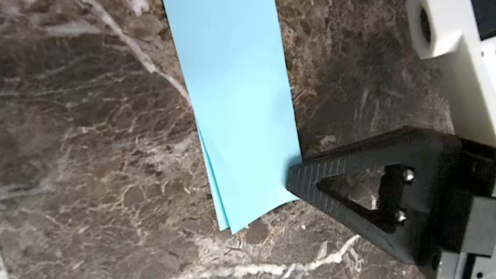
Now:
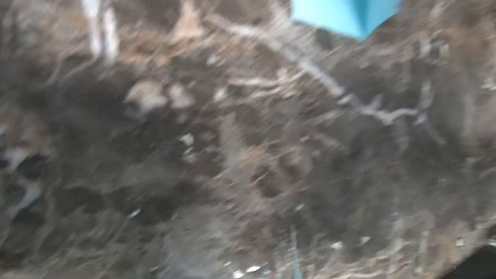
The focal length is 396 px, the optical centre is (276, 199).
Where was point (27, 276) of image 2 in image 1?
out of view
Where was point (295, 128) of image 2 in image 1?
out of view
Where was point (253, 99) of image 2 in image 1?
out of view
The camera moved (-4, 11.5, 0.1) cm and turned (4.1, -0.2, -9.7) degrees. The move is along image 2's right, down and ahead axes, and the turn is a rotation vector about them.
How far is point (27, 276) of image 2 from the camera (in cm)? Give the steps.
In image 1: out of view, so can't triangulate
Depth by eye ≈ 12.9 cm
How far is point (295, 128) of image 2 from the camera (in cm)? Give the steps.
In image 1: out of view, so can't triangulate
Depth by eye ≈ 20.7 cm
